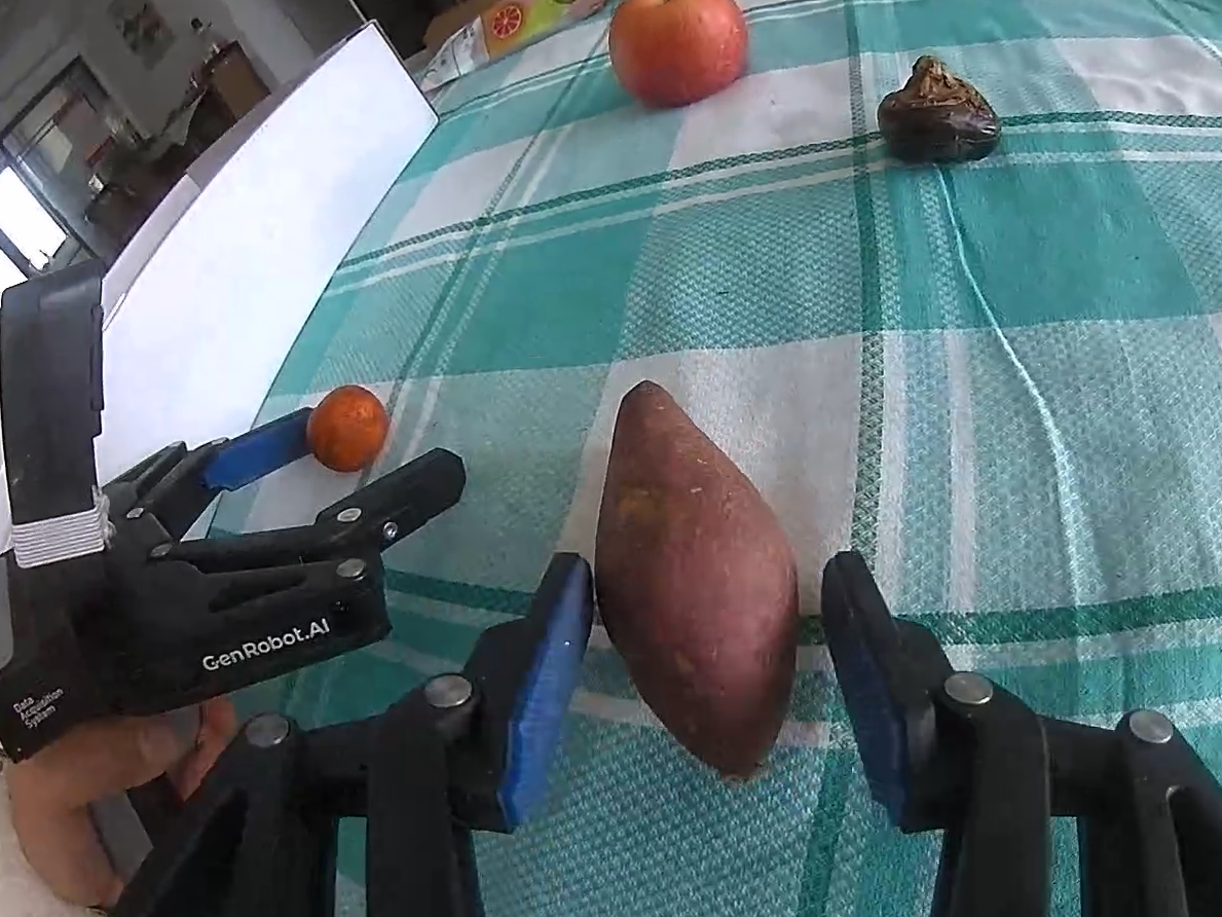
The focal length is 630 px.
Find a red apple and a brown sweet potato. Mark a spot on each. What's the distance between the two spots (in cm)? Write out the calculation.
Red apple: at (679, 40), depth ≈ 25.1 cm
Brown sweet potato: at (695, 570), depth ≈ 10.2 cm
Offset in the image plane ≈ 19.2 cm
Depth offset = 25.1 - 10.2 = 14.9 cm
Total distance = √(offset in the image plane² + depth offset²) = √(19.2² + 14.9²) = 24.3 cm
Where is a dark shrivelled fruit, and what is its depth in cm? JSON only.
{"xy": [938, 114], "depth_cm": 17.6}
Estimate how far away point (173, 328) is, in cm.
22.5
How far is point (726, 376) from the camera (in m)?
0.176
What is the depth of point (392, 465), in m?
0.209
